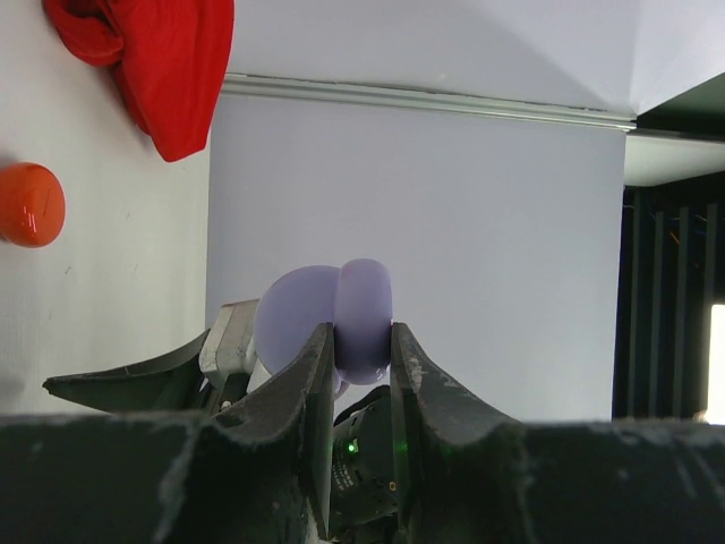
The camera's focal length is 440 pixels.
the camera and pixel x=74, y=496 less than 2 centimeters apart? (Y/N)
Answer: N
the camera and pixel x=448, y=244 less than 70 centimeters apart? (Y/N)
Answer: N
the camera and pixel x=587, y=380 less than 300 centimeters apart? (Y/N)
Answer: Y
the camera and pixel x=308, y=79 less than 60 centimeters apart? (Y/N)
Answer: N
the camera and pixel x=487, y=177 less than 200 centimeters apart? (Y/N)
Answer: Y
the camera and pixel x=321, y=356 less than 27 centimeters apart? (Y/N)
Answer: Y
